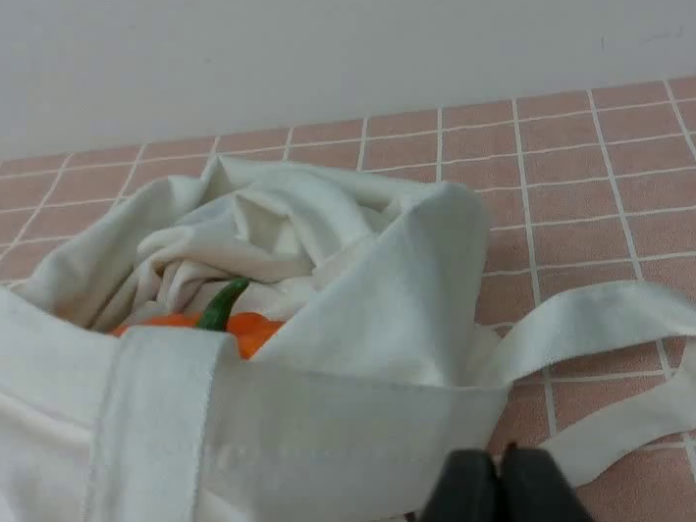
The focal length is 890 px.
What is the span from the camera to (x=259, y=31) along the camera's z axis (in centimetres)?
53.4

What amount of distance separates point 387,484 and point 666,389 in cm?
13.6

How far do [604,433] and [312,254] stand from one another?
13.0 centimetres

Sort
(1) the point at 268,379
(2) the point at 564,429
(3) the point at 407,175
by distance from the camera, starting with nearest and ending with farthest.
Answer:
(1) the point at 268,379
(2) the point at 564,429
(3) the point at 407,175

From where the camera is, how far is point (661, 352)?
0.34 meters

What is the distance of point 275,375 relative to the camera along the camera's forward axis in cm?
23.3

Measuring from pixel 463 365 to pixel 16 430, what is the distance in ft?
0.44

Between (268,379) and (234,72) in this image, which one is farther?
(234,72)

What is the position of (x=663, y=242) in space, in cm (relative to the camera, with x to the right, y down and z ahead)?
(14.9, -0.9, 40.9)

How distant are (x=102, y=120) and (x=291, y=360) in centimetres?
35.5

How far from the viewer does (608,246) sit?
0.41m

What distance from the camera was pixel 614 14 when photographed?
51.3 cm

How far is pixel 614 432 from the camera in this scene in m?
0.31

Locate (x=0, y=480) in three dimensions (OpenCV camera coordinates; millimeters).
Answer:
(-91, 58, 246)

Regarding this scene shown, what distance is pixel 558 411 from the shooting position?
33.0cm

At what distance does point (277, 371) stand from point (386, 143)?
1.046 feet

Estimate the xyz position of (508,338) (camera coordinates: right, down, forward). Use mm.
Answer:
(55, 26, 301)

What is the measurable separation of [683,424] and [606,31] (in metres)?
0.29

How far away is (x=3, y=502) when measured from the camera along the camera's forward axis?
0.816 feet

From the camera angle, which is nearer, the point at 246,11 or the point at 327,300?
the point at 327,300

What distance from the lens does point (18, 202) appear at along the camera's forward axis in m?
0.54

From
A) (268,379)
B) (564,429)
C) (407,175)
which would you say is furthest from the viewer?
(407,175)

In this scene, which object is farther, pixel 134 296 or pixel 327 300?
pixel 134 296
